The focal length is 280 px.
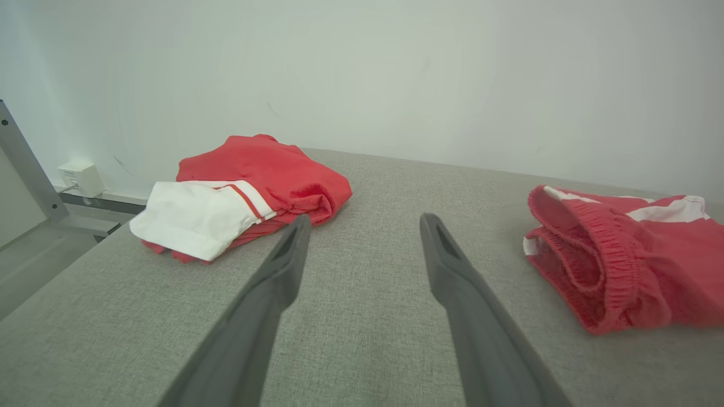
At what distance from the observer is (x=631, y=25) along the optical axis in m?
0.442

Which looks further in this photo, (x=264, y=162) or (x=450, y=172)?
(x=450, y=172)

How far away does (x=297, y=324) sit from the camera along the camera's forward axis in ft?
0.636

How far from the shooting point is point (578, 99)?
0.514m

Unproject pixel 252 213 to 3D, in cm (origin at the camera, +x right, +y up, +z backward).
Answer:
(-9.5, 0.2, -23.4)

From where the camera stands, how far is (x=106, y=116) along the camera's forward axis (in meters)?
0.662

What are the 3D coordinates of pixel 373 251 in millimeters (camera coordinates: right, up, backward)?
(9, -33, -249)

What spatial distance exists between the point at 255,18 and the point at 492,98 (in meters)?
0.484

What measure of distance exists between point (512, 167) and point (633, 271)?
0.480m

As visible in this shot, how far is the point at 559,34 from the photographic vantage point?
1.529ft

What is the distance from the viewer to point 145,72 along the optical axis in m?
0.592

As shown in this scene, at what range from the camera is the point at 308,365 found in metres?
0.174

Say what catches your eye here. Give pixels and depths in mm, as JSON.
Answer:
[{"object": "white wall box", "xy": [82, 176], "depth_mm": 735}]

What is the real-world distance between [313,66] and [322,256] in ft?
1.494

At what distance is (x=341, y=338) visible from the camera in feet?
0.615

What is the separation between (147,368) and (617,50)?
771 mm

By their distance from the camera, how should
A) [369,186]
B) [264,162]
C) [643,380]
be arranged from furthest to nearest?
[369,186] → [264,162] → [643,380]

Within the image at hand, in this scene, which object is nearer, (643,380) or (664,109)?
(643,380)
